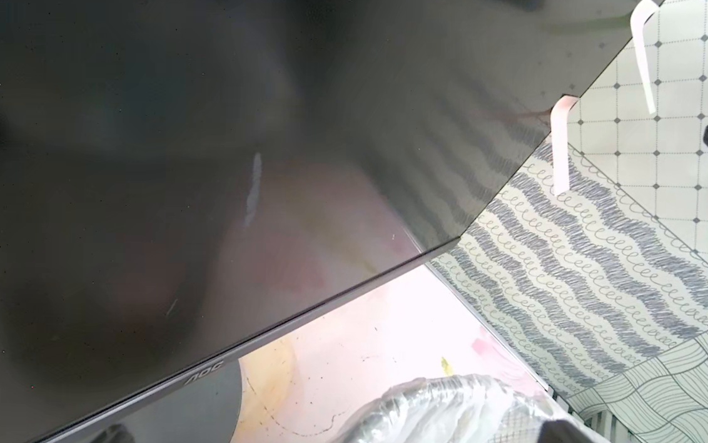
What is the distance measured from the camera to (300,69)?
4.74 inches

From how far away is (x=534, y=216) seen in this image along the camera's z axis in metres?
0.639

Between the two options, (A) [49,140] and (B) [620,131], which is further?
(B) [620,131]

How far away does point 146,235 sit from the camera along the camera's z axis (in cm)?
12.9

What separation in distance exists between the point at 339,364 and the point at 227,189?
1.293 feet

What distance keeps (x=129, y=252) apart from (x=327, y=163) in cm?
7.8

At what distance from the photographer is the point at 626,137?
1.766 feet

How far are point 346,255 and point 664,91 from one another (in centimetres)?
46.4

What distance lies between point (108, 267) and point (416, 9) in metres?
0.124

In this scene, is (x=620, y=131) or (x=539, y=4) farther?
(x=620, y=131)

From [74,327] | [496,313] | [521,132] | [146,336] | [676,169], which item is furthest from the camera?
[496,313]

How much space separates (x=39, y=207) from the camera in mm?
98

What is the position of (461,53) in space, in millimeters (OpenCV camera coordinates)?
(44, -66, 175)

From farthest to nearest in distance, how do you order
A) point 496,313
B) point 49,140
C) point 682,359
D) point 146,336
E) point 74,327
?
point 496,313
point 682,359
point 146,336
point 74,327
point 49,140

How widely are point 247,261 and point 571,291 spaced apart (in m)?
0.602

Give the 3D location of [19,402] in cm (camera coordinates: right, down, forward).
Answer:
(-12.1, 6.1, 14.9)

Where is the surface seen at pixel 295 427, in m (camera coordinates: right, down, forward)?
(-0.060, 0.193, 0.428)

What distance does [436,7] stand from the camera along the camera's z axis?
0.463ft

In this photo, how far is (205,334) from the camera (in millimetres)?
211

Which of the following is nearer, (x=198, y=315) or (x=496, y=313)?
(x=198, y=315)

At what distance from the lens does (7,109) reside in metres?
0.078

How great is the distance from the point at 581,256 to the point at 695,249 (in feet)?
0.418

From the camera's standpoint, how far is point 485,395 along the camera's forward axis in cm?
21.4
